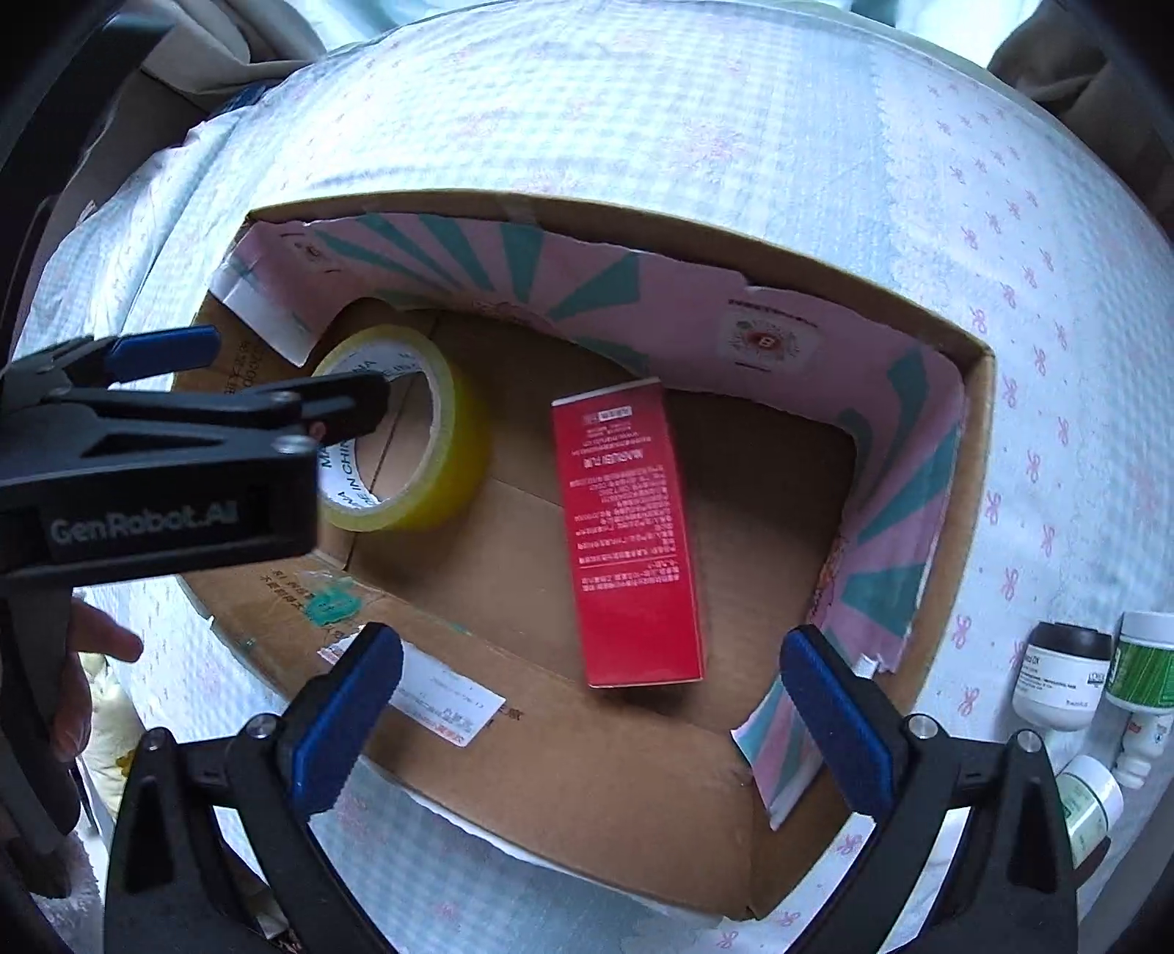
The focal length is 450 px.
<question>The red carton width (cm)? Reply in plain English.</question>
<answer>The estimated width of the red carton is 4.0 cm.</answer>
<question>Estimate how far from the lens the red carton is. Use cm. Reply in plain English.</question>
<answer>From the lens, the red carton is about 15.3 cm away.</answer>
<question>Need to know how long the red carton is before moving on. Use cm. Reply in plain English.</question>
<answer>The maximum extent of the red carton is roughly 10.4 cm.</answer>
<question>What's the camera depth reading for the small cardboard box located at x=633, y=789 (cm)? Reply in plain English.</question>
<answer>In this image, the depth of the small cardboard box located at x=633, y=789 is roughly 12.3 cm.</answer>
